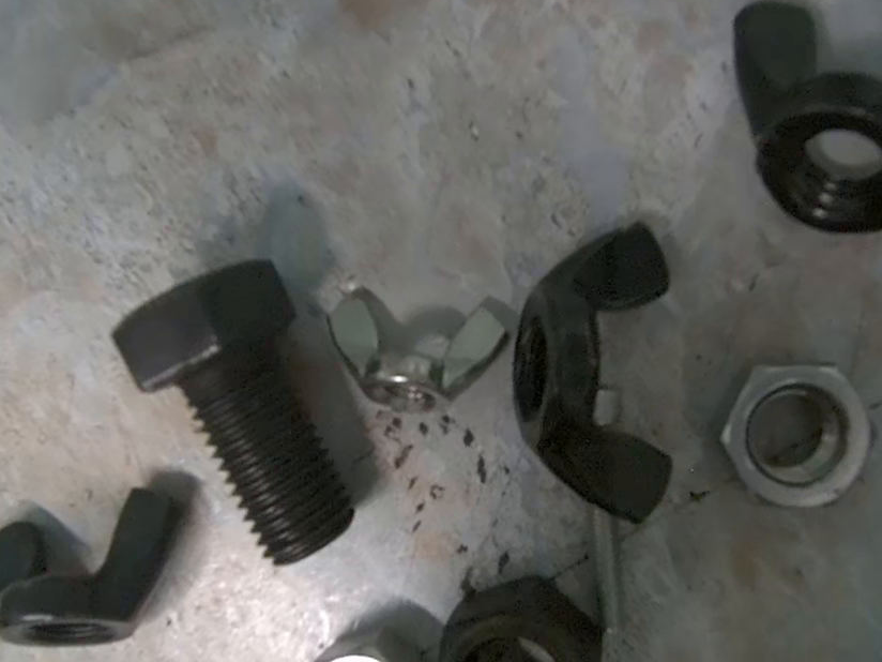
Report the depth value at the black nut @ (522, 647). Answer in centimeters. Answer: 11.2
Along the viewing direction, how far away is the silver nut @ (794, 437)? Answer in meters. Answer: 0.107
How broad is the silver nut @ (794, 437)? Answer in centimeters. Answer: 2.1
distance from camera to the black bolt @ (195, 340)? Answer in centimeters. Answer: 9.6
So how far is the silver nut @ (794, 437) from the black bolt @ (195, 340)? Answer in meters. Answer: 0.086
